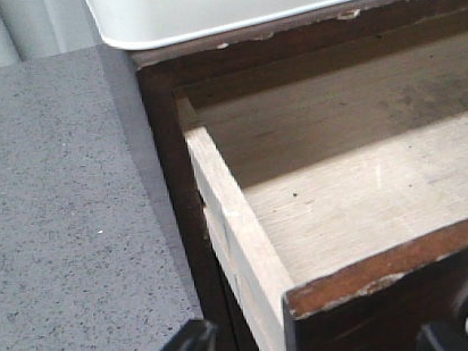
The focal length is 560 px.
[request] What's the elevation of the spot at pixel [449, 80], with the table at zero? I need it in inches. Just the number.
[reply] 4.7
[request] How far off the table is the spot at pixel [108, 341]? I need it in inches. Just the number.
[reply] 0.0
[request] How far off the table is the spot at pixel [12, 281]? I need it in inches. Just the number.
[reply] 0.0
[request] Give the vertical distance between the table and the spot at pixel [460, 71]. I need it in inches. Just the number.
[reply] 4.7
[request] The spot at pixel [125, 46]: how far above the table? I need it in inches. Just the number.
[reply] 8.3
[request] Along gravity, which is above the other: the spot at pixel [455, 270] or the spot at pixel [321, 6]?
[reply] spot at pixel [321, 6]
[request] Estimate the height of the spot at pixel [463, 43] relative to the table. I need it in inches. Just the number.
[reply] 4.8
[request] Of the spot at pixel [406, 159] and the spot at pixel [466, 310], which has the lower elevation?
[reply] spot at pixel [406, 159]
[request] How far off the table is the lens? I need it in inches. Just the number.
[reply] 11.8
